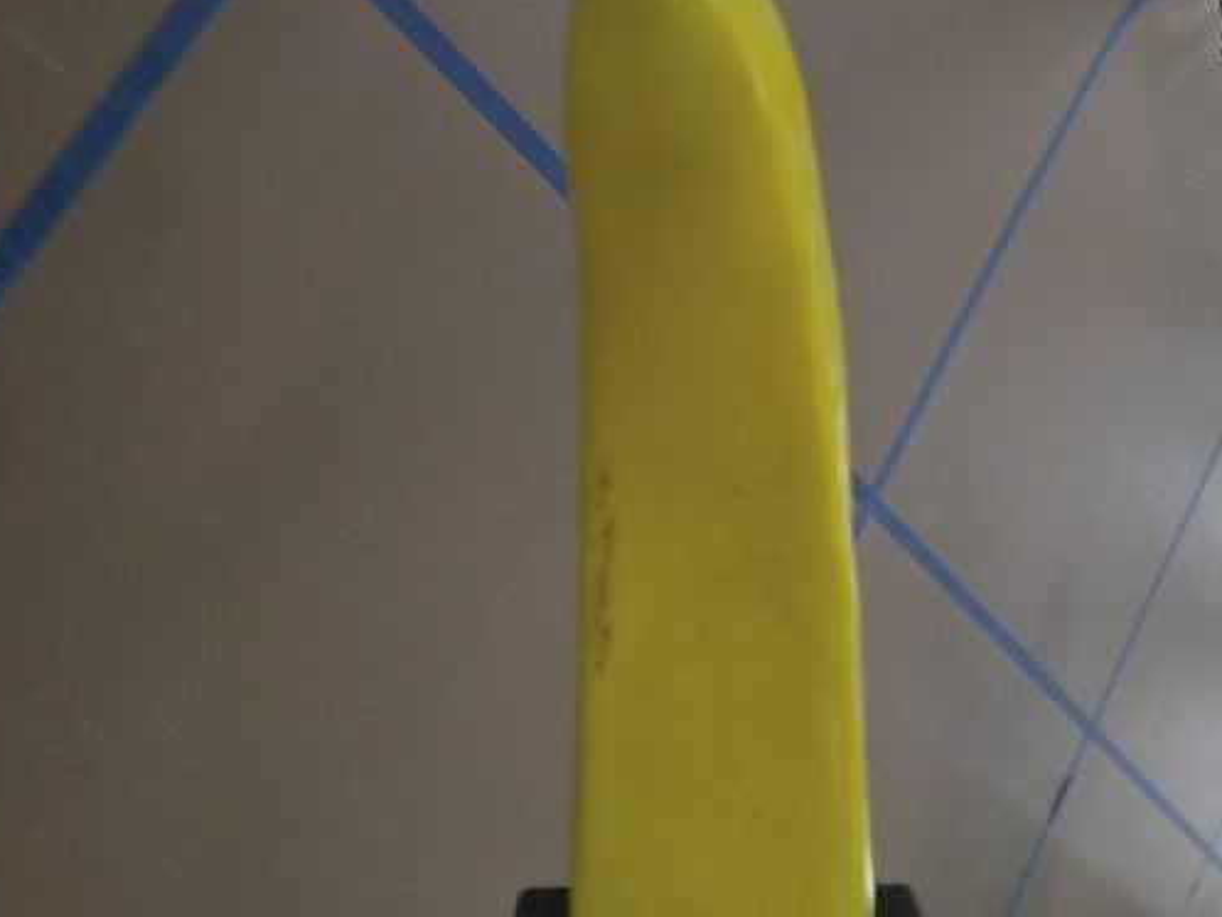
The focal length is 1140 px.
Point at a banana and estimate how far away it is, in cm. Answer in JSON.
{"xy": [719, 775], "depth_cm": 11.9}
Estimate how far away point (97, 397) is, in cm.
32.0
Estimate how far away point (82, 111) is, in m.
0.302
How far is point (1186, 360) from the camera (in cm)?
81.4
